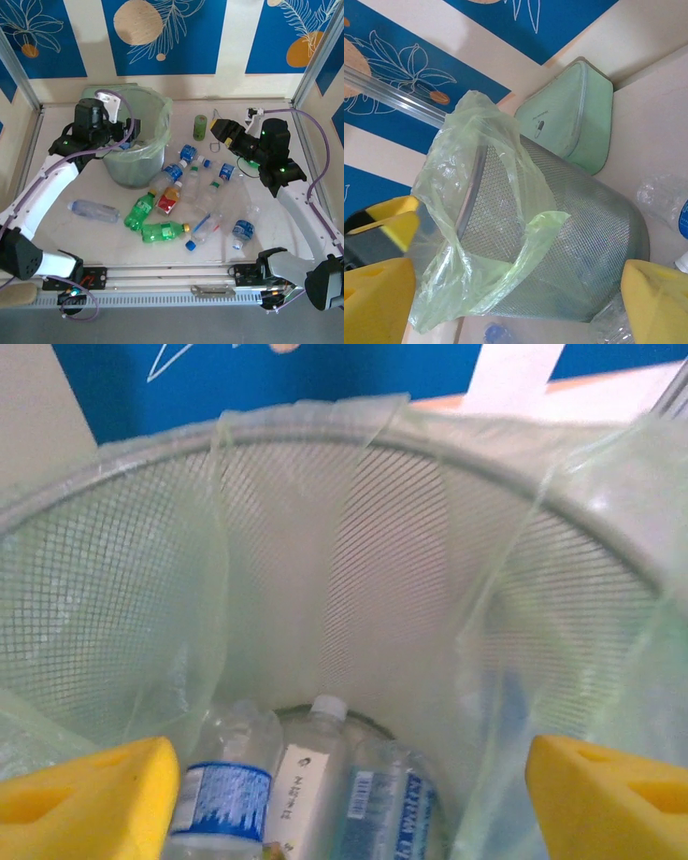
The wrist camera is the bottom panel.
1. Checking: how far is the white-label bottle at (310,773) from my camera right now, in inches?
12.4 inches
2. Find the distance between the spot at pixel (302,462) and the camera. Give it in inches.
7.8 inches
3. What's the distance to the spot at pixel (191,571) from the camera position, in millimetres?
198 millimetres
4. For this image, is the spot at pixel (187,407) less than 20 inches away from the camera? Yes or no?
Yes
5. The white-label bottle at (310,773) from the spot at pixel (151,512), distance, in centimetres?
22.4 centimetres
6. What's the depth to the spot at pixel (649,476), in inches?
5.7 inches
